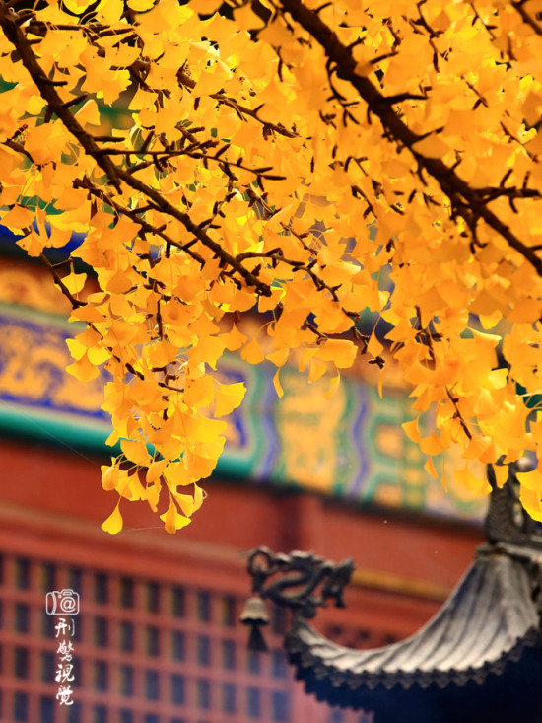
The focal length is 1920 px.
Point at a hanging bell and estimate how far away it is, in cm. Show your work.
Position in the image: (255, 622)
Endpoints: (253, 597), (258, 651)
Apparent size = √((258 - 253)² + (651 - 597)²) = 54 px
Physical size ≈ 14.1 cm
Depth = focal length · physical size / apparent size = 1920 · 14.1 / 54 = 501.3 cm
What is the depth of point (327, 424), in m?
6.04
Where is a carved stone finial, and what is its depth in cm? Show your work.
Position in the image: (298, 579)
Endpoints: (247, 569), (343, 587)
Apparent size = √((343 - 247)² + (587 - 569)²) = 98 px
Physical size ≈ 24.8 cm
Depth = focal length · physical size / apparent size = 1920 · 24.8 / 98 = 485.9 cm
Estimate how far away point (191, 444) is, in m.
2.92
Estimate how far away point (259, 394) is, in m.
5.94
